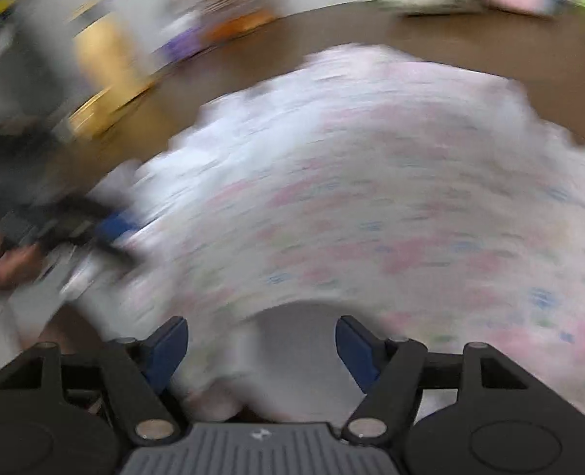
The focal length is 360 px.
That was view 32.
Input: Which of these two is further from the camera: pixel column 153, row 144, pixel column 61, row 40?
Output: pixel column 61, row 40
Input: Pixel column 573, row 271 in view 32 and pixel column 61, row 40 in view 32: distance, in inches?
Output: 114.9
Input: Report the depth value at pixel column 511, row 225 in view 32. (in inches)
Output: 7.2
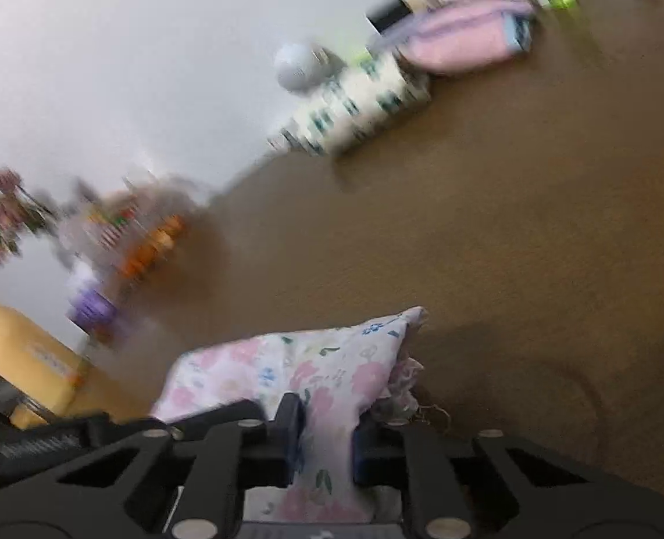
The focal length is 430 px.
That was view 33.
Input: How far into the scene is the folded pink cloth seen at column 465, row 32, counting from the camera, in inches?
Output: 15.4
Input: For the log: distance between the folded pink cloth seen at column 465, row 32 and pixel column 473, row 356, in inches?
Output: 14.2
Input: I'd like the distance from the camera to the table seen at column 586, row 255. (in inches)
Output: 7.1
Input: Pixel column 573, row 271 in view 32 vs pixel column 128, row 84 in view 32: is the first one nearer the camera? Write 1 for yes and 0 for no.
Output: 1
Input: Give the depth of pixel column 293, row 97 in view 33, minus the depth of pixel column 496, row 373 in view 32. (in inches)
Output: 24.0
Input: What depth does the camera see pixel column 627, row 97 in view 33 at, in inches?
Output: 8.7
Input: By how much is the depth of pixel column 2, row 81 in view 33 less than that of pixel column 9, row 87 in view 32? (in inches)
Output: 57.9
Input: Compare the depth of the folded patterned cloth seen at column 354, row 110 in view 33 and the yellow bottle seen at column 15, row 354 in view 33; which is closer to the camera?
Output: folded patterned cloth
